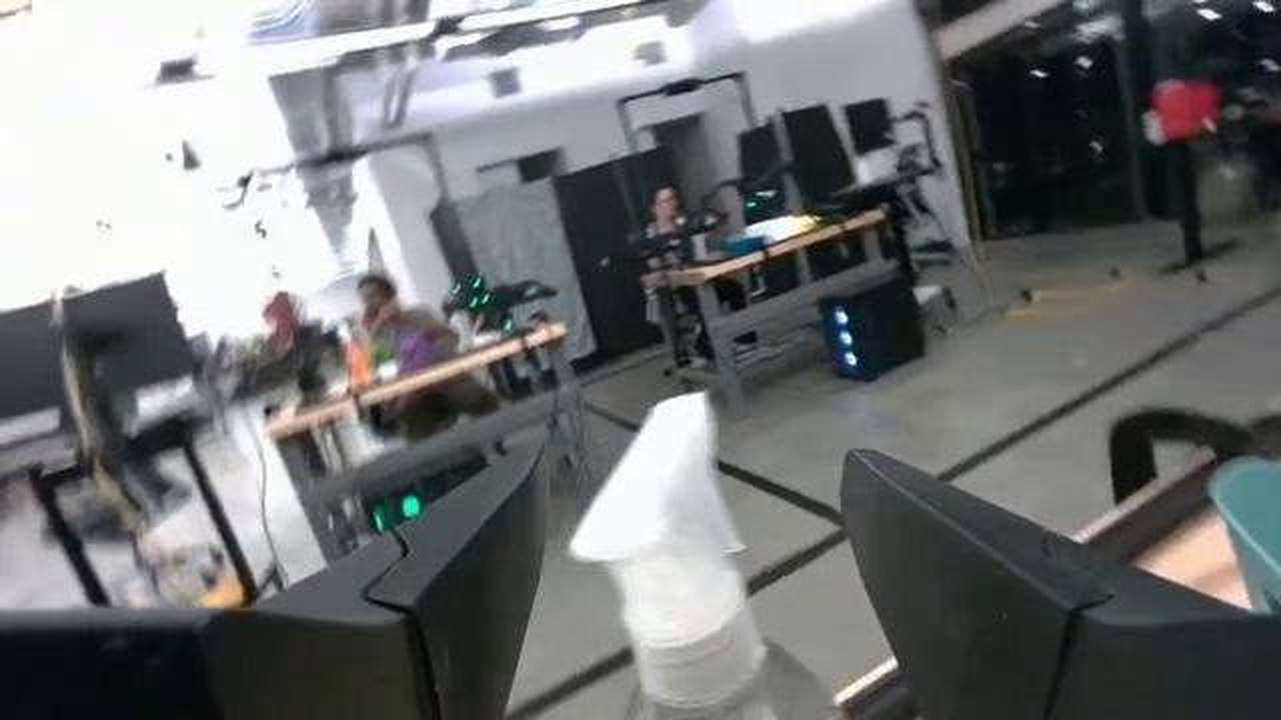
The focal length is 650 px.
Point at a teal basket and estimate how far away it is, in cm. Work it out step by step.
Pixel: (1247, 479)
Opposite edges: (1244, 459), (1244, 587)
Size in the image = 587 - 459 = 128 px
Actual size ≈ 6.0 cm
Distance from the camera = focal length × actual size / size in the image = 650 × 6.0 / 128 = 30.5 cm
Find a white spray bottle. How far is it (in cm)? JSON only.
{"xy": [655, 533], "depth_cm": 15.1}
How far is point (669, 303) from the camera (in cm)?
395.7
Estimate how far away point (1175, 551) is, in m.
0.438
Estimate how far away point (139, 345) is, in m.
2.482
